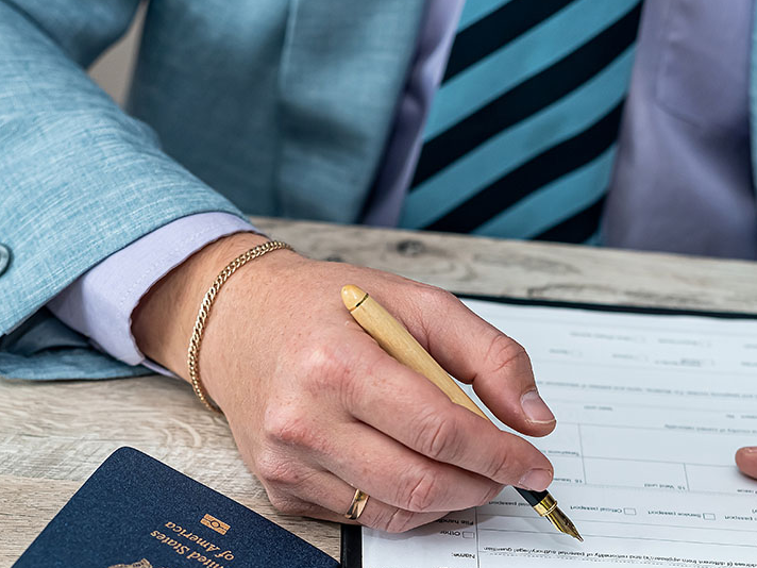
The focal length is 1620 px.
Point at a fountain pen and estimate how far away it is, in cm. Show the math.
Location: (436, 377)
Opposite edges: (346, 285), (579, 539)
Span in pixels = √((579 - 346)² + (539 - 285)²) = 345 px
True span ≈ 12.8 cm
Distance = focal length · true span / span in pixels = 1620 · 12.8 / 345 = 60.1 cm
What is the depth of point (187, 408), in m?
0.679
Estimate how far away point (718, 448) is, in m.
0.681
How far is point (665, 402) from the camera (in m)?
0.702
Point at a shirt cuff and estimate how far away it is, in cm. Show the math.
Location: (133, 280)
Opposite edges: (76, 330), (225, 213)
Span in pixels = √((225 - 76)² + (330 - 213)²) = 189 px
True span ≈ 7.9 cm
Distance = focal length · true span / span in pixels = 1620 · 7.9 / 189 = 67.7 cm
